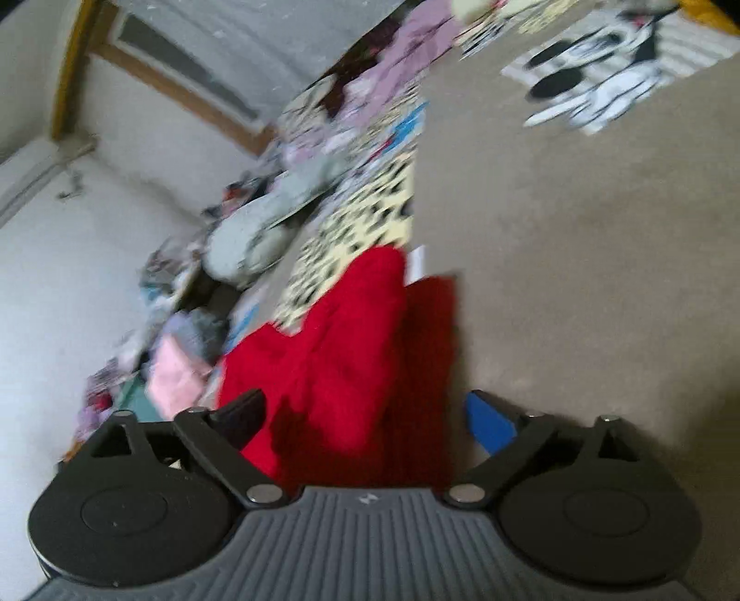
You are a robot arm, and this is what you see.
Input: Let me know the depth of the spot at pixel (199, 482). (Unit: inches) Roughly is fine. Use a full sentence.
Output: In this image, the depth of the spot at pixel (199, 482) is roughly 2in.
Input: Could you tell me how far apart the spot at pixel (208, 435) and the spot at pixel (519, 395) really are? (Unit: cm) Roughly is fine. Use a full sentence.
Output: As the crow flies, the spot at pixel (208, 435) to the spot at pixel (519, 395) is 12cm.
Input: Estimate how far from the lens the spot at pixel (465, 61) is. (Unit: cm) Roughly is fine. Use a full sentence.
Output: In camera coordinates, the spot at pixel (465, 61) has a depth of 57cm.
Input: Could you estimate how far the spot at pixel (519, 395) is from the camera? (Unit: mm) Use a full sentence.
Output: The camera sees the spot at pixel (519, 395) at a depth of 135mm.
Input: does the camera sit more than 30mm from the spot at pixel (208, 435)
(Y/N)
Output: Y
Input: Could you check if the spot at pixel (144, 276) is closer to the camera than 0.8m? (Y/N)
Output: N
